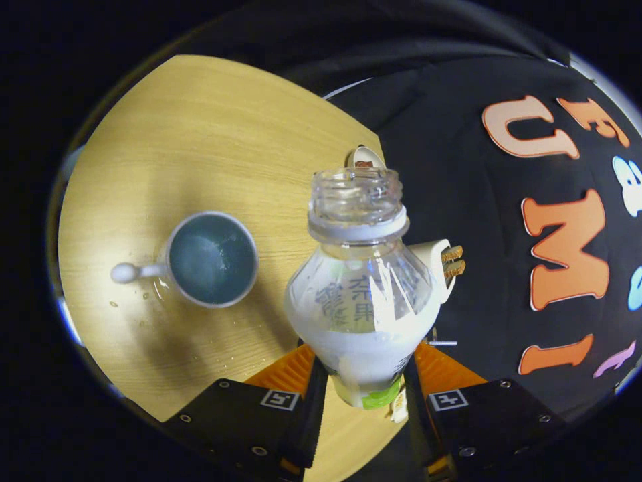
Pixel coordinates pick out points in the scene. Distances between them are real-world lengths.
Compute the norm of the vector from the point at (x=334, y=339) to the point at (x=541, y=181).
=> 68.0 centimeters
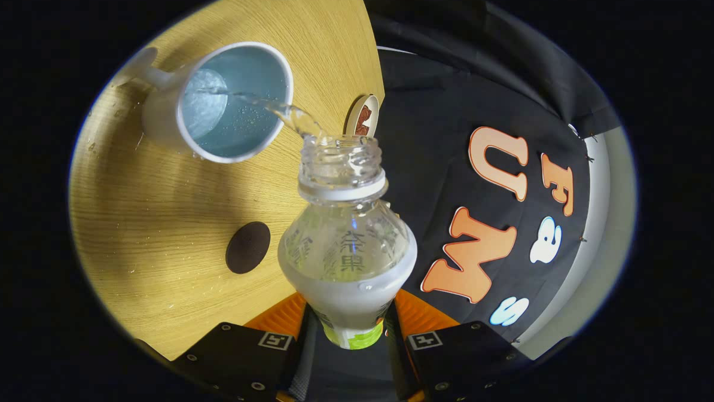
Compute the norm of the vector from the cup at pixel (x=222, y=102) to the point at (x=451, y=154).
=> 69.3 centimeters
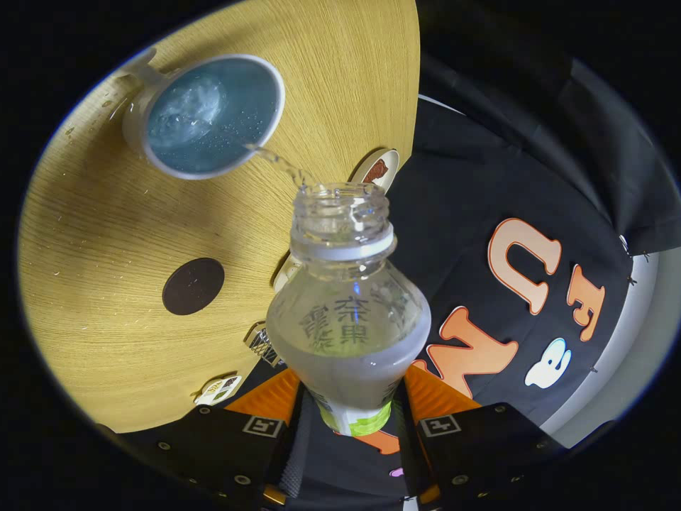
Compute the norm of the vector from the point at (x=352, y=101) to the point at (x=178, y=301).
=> 41.9 centimeters
